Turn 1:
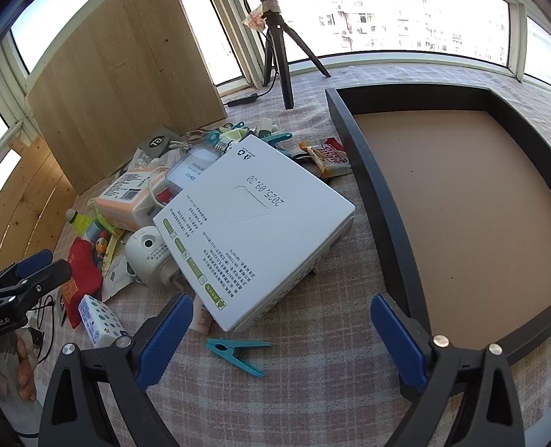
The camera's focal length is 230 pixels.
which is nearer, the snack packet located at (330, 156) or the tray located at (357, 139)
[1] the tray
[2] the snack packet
[1]

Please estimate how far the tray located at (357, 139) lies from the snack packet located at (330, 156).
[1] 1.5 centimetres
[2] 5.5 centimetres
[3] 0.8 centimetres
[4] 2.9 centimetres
[2]

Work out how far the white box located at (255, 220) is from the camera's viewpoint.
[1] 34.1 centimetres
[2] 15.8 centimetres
[2]

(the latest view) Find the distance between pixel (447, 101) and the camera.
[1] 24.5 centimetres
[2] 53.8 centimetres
[1]

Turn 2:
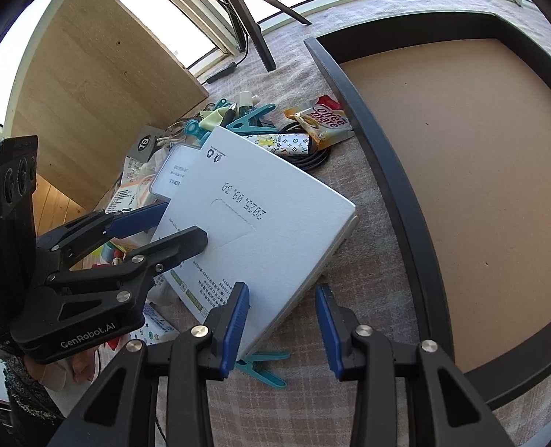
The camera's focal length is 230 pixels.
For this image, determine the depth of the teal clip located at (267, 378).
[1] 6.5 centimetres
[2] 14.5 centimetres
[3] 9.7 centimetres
[2]

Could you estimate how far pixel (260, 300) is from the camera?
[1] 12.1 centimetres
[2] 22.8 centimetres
[1]

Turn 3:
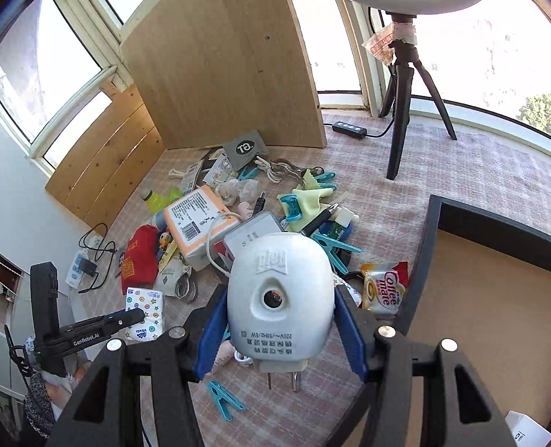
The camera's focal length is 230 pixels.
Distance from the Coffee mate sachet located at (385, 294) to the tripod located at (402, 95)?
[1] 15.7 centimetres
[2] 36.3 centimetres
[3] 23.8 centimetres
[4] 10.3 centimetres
[3]

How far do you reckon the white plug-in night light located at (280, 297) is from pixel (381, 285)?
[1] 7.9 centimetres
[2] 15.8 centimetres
[2]

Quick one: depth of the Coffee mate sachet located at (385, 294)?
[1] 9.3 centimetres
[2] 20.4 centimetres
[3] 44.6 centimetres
[2]

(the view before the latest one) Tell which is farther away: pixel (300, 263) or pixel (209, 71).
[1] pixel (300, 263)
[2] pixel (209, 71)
[2]

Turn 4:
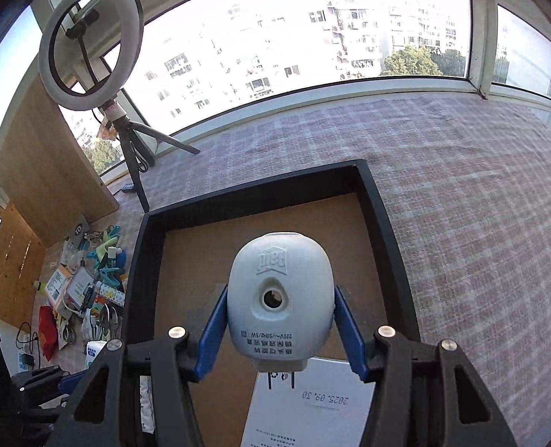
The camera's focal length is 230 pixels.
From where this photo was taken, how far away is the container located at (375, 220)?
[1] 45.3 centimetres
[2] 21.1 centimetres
[2]

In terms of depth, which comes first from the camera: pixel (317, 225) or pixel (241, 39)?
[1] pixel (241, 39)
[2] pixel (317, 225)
[2]

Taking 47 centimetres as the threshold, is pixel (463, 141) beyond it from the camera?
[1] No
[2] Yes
[1]

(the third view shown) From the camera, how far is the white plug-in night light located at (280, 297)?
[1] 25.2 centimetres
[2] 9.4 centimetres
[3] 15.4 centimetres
[2]

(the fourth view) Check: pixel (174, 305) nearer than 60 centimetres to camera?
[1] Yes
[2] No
[1]

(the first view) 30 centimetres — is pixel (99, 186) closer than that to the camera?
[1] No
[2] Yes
[1]

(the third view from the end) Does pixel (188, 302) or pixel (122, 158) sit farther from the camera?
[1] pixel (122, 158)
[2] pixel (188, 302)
[1]

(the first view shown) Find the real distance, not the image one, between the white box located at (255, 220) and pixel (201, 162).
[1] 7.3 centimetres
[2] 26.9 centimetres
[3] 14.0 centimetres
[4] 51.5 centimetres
[3]

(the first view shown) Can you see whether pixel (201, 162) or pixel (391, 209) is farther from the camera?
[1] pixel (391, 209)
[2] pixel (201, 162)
[2]

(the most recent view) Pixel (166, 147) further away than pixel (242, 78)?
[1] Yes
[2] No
[1]

